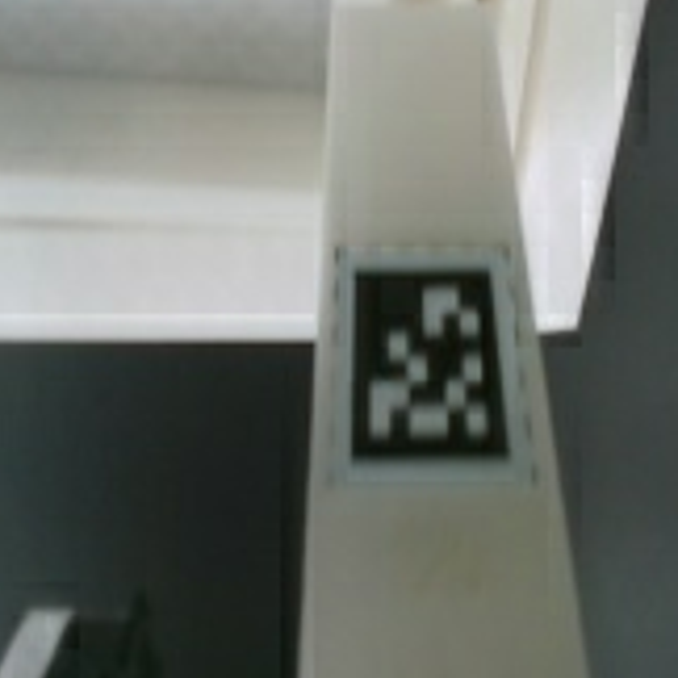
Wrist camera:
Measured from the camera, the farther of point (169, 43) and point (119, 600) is point (119, 600).
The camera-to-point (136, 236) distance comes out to 0.161 m.
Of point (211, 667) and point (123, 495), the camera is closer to point (123, 495).
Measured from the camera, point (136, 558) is 0.253 m away.
